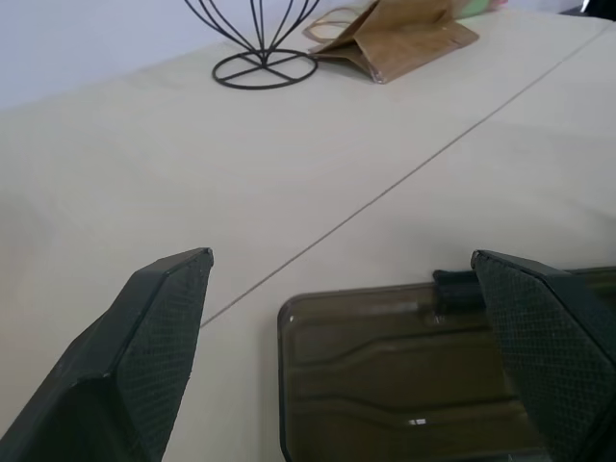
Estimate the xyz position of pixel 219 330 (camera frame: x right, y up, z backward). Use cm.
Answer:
(-4.4, -4.8, -19.1)

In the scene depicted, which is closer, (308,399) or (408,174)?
(308,399)

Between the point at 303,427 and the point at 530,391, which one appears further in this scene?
the point at 303,427

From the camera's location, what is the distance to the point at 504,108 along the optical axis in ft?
1.181

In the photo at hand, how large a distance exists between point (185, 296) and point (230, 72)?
1.452ft

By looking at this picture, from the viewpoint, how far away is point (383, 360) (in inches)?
6.71

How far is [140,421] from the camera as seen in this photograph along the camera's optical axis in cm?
6.1

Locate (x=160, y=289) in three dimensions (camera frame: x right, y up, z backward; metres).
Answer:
(-0.027, -0.010, -0.071)

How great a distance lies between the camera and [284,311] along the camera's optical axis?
0.193m

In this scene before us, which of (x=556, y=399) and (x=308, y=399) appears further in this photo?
(x=308, y=399)

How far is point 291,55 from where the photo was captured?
0.497 meters

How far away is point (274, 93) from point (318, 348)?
1.037 feet

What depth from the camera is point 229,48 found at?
1.741 ft

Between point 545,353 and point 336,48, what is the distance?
454mm

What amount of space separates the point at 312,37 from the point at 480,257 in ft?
1.759

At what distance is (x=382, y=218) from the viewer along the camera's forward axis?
24.8 cm

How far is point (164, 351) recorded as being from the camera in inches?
2.73
